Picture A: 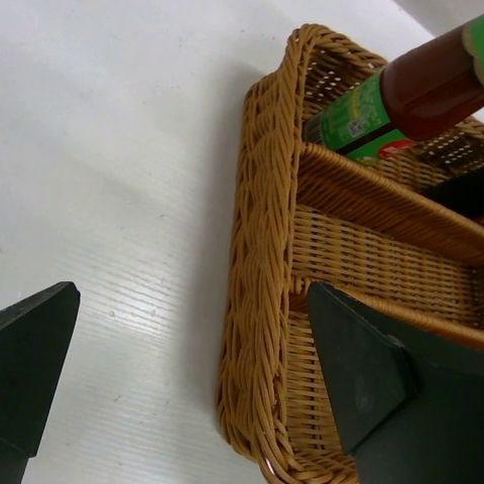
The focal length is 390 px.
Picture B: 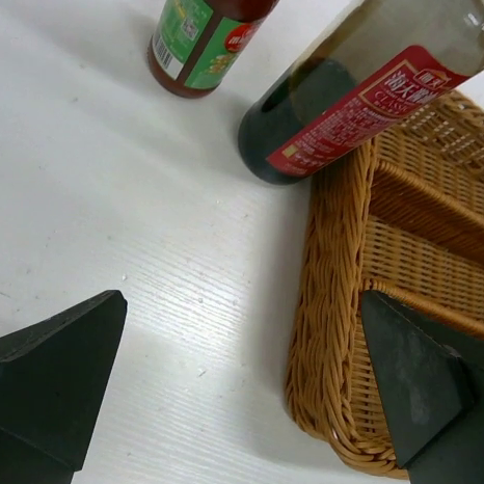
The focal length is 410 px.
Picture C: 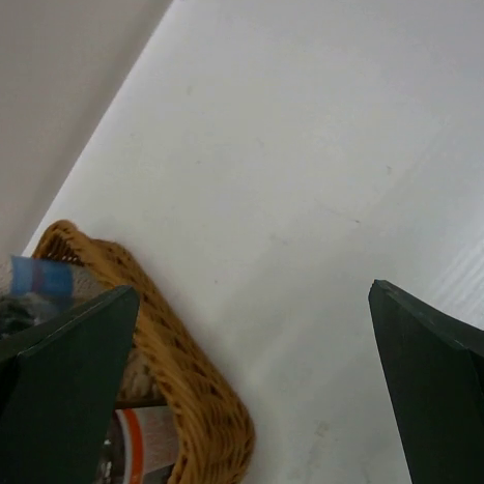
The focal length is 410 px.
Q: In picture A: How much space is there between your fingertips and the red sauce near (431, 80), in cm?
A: Roughly 18 centimeters
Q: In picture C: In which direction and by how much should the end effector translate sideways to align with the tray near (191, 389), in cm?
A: Left by 4 centimeters
